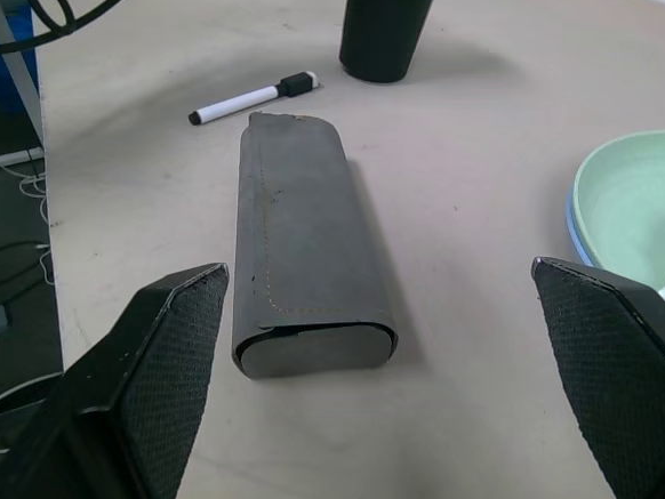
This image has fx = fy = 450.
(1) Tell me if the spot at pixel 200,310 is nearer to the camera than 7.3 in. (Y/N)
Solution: Y
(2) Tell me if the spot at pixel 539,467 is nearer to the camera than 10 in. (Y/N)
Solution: Y
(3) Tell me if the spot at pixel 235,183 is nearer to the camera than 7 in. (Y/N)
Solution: N
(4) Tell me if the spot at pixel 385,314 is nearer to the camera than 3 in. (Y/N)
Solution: N
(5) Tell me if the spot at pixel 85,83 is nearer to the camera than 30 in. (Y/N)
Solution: Y
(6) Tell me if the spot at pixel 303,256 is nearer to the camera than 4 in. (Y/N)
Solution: N
